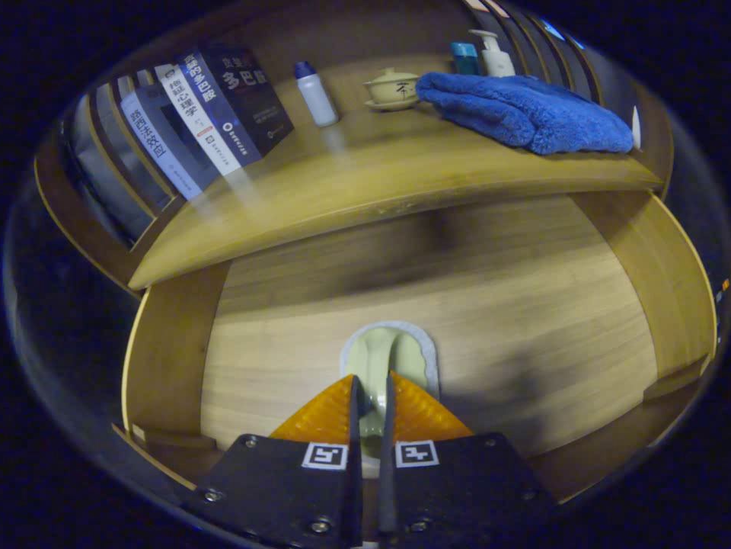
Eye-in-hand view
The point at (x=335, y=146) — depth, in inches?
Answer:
8.9in
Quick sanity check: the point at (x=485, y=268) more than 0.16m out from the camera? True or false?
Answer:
true
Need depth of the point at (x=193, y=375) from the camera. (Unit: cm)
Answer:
21.4cm
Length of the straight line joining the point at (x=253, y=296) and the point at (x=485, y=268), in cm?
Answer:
25.9cm
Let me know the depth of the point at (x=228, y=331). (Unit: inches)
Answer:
10.1in
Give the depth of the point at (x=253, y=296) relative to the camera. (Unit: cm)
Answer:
27.8cm
